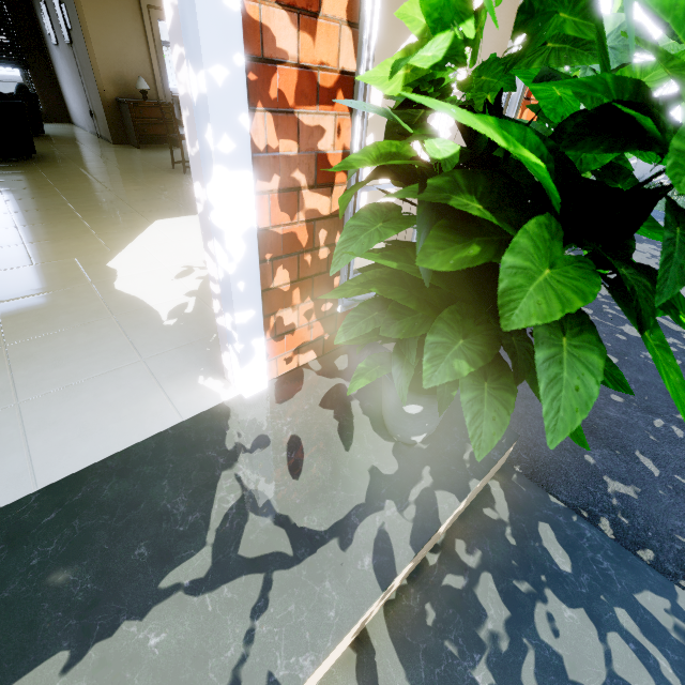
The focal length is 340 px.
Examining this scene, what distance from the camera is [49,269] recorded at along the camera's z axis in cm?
249

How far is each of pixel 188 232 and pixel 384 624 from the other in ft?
11.0

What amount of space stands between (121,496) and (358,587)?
33.5 inches

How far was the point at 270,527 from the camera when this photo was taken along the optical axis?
3.74 ft

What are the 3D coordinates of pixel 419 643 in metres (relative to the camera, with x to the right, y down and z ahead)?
(0.24, 0.95, 1.08)

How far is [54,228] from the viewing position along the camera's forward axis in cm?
312

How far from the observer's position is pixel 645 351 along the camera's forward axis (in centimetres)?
284

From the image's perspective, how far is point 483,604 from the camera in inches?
46.4

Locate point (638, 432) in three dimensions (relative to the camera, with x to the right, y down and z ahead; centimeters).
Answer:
(181, 55, 209)

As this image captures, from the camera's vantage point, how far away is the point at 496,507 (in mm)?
1468

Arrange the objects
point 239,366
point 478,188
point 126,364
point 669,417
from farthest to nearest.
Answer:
point 669,417 > point 126,364 > point 239,366 > point 478,188

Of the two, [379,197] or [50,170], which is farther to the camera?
[50,170]

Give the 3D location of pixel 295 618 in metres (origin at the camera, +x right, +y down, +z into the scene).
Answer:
(-0.13, 0.76, 0.95)

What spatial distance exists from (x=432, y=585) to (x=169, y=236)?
3325mm

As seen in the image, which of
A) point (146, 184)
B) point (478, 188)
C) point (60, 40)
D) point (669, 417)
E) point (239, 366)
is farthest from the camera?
point (60, 40)

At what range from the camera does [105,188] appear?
432 centimetres

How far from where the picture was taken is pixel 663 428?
2.13 m

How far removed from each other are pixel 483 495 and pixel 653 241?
251 inches

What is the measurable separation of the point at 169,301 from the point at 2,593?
163 centimetres

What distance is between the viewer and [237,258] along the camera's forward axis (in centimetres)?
123

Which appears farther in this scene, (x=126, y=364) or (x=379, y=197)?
(x=379, y=197)

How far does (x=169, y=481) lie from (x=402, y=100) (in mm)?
1446
